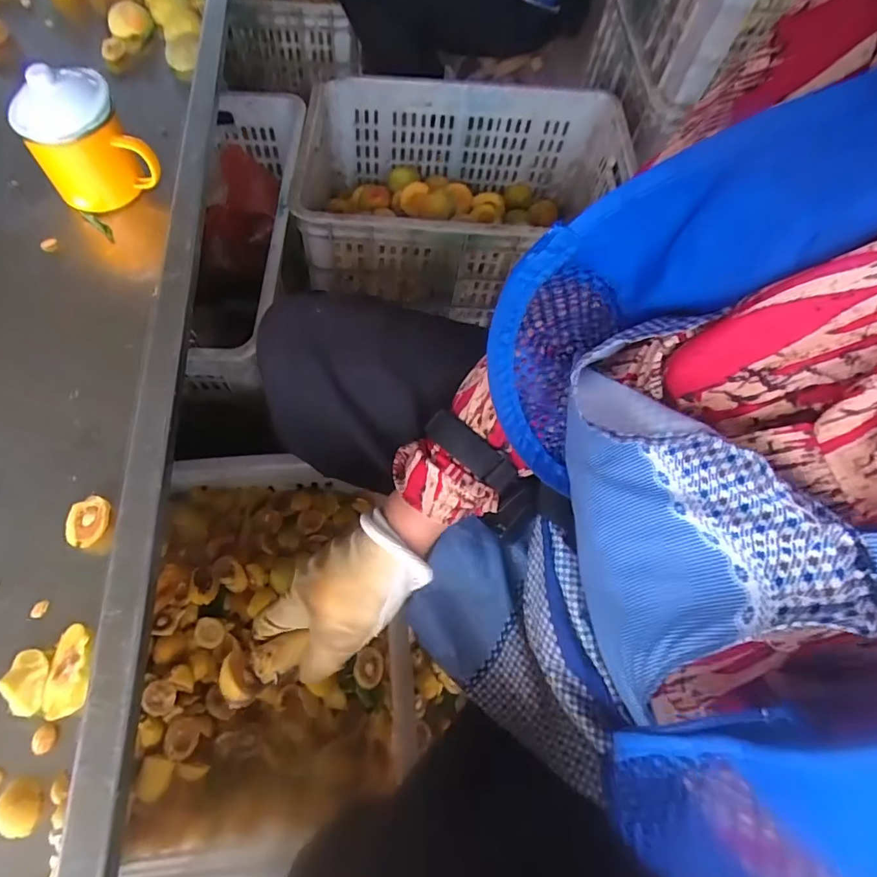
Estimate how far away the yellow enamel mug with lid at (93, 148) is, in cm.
51.4
